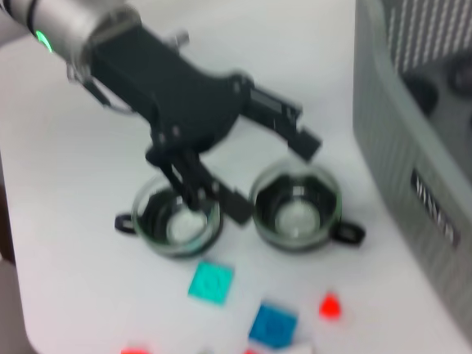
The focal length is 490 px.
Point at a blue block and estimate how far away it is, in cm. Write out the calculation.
Location: (275, 323)
Opposite edges: (255, 319), (292, 335)
Size in the image = √((292 − 255)² + (335 − 319)²) = 40 px
Physical size ≈ 3.1 cm
Depth = focal length × physical size / size in the image = 490 × 3.1 / 40 = 38.0 cm
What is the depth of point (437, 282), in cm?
36.3
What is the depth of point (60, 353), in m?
0.426
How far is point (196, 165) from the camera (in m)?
0.294
